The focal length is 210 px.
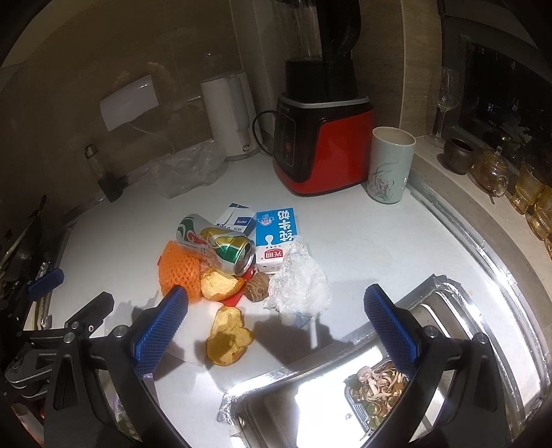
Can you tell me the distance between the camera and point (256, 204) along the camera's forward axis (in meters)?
0.446

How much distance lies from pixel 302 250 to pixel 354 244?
0.363 ft

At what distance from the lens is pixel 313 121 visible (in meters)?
0.333

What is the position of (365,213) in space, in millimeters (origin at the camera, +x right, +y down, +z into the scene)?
(173, -26, 386)

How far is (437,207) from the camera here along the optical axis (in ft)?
1.124

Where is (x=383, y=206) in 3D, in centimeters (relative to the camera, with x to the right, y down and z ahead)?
(22.0, -4.2, 39.3)

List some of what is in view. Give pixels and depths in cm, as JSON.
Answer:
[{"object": "can", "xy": [221, 243], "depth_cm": 26.4}, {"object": "foil-edged steel sink", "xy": [345, 389], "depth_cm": 19.8}]

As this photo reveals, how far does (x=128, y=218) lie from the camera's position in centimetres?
48.9

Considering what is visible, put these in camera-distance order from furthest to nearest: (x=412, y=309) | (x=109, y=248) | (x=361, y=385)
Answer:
1. (x=109, y=248)
2. (x=412, y=309)
3. (x=361, y=385)

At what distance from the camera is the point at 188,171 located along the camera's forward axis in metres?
0.476

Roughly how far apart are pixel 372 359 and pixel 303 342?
99mm

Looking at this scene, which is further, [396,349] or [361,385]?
[361,385]

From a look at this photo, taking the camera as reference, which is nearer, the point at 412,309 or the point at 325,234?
the point at 412,309

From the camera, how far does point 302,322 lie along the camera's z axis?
0.243 m

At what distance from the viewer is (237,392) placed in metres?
0.208

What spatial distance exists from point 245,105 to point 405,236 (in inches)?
18.98

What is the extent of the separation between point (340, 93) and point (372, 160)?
0.137 meters

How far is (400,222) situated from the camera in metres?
0.358
